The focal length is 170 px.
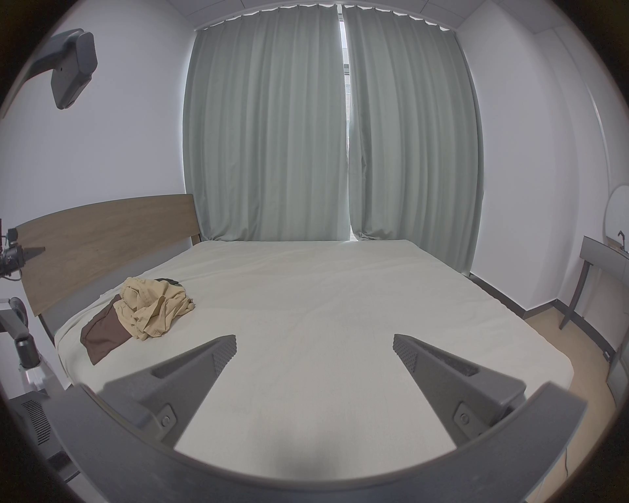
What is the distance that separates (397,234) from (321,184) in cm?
81.1

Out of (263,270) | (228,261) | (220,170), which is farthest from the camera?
(220,170)

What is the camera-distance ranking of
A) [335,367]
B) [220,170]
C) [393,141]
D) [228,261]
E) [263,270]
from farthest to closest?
[220,170], [393,141], [228,261], [263,270], [335,367]

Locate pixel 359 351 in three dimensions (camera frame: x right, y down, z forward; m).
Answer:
(0.114, 0.251, 0.383)

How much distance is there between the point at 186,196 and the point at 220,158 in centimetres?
46.2

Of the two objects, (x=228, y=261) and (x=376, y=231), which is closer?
(x=228, y=261)

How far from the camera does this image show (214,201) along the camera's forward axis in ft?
4.584

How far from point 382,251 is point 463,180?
3.607ft

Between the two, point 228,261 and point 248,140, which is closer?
point 228,261

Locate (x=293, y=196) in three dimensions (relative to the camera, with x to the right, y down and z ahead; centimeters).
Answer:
(-17.9, -46.2, 137.2)

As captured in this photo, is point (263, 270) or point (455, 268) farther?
point (455, 268)

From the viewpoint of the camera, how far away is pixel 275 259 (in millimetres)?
1028

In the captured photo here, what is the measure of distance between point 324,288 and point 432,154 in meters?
1.451

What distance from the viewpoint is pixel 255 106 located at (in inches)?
43.70

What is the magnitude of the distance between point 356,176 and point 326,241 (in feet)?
1.941

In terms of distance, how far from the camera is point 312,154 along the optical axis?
1238mm

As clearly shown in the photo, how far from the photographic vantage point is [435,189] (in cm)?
122.9

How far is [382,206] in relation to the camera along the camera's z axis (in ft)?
4.377

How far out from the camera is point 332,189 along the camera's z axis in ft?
4.392

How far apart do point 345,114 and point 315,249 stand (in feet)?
3.648

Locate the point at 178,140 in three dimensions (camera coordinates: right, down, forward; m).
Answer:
(-1.276, -1.049, 1.142)

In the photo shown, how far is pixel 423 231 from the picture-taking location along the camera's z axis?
140.6 centimetres

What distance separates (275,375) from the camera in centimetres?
32.6
